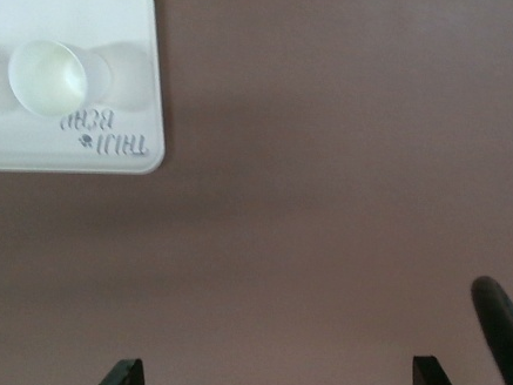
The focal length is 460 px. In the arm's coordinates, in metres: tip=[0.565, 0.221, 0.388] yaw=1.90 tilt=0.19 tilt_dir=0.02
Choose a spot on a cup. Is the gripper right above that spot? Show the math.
Cup: pixel (48, 75)
Where the gripper would land: (314, 152)
Gap right in the picture ≈ -0.276 m
Gap up in the picture ≈ 0.092 m
Picture right, in the arm's axes = (cos(yaw), sin(yaw)) = (cos(1.90), sin(1.90)) = (-0.323, 0.946)
Picture up, in the arm's axes = (-sin(yaw), cos(yaw)) = (-0.946, -0.323)
Move = gap right * picture right + gap up * picture up = -0.276 * (-0.323, 0.946) + 0.092 * (-0.946, -0.323) = (0.002, -0.291) m
Goal = tip + move = (0.565, 0.221) + (0.002, -0.291) = (0.567, -0.070) m
Length of the move = sqrt(0.002^2 + (-0.291)^2) = 0.291 m
Lined up (within 0.02 m)? 0.291 >= 0.02, so no
